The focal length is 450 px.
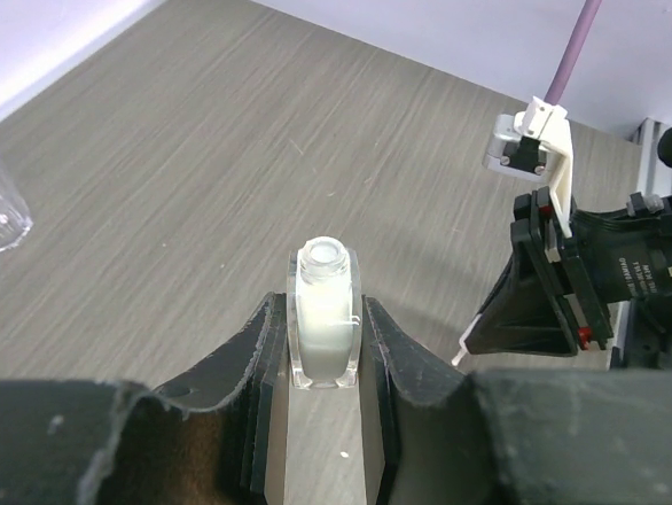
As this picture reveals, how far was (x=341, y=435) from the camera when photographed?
36.2cm

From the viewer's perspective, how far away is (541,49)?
59.0 centimetres

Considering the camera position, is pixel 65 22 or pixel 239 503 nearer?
pixel 239 503

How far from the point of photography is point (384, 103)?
1.918 feet

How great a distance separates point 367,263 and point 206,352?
174mm

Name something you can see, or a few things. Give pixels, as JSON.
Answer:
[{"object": "open clear bottle", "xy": [325, 331]}]

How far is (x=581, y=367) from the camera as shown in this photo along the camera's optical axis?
412 mm

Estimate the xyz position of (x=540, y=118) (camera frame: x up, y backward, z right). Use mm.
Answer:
(73, -243, 111)

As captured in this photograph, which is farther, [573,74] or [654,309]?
[573,74]

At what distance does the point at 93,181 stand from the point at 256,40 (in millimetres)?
310

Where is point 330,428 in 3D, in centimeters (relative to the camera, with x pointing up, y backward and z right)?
(-14.3, -36.5, -0.4)

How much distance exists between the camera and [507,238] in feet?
1.59

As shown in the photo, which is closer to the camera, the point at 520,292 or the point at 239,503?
the point at 239,503

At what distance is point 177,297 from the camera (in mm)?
414

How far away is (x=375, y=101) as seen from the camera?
584 millimetres

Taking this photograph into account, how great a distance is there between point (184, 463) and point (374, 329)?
67mm

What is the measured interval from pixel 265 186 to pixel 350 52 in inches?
10.81

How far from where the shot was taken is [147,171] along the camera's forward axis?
491mm
